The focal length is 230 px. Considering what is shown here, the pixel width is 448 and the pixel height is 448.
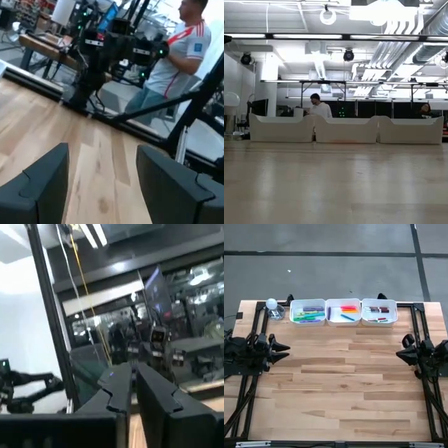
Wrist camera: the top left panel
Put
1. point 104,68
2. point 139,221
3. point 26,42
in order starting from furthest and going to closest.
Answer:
point 26,42, point 104,68, point 139,221

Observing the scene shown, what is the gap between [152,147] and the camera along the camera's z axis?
80.7 cm

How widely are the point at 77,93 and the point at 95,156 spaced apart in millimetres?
276

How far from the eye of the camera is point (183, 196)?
0.07 m

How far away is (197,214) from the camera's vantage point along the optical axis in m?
0.06

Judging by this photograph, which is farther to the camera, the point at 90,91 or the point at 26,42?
the point at 26,42

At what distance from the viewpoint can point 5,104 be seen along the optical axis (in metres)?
0.57

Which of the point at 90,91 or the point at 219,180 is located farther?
the point at 219,180

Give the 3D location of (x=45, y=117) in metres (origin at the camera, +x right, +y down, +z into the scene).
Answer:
(-0.186, 0.014, 0.623)

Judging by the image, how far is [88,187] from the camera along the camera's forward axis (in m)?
0.44

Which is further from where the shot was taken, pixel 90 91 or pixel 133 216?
pixel 90 91

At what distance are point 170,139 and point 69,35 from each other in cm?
162.8

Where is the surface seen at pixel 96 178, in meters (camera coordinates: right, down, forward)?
(-0.034, 0.141, 0.478)

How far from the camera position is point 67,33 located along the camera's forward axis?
2.09 metres

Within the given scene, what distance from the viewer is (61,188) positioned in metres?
0.08

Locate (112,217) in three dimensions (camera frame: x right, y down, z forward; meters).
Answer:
(0.000, 0.186, 0.400)

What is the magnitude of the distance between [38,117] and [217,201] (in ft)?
1.92

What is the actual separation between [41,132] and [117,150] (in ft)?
0.74

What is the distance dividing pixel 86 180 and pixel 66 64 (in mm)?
1358

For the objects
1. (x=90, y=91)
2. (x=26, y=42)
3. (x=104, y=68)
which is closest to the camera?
(x=104, y=68)

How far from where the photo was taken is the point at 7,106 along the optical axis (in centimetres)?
56.7

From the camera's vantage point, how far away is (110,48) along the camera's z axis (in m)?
0.57

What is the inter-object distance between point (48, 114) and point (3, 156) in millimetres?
261
